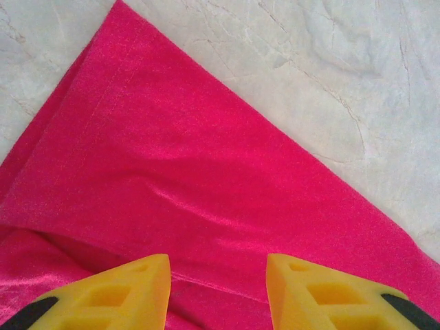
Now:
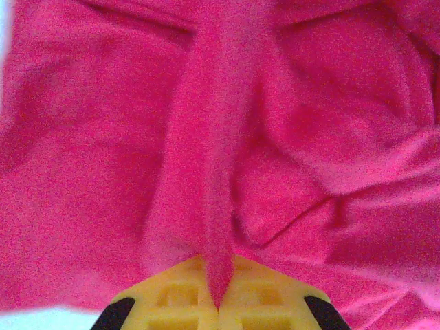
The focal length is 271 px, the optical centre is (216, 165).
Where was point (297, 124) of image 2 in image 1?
out of view
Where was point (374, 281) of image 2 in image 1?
out of view
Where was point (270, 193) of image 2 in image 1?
out of view
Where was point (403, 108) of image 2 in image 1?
out of view
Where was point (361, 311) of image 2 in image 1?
out of view
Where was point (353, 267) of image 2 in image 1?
out of view
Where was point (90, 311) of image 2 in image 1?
out of view
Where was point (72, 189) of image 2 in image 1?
out of view
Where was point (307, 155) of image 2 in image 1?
out of view
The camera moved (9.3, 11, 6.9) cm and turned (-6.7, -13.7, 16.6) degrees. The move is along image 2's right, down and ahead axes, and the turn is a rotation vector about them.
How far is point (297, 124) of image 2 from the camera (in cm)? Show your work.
Same point in image 1: out of view, so can't triangulate
Depth ~ 12.4 cm
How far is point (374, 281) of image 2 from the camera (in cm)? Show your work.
Same point in image 1: out of view, so can't triangulate
Depth ~ 14.0 cm
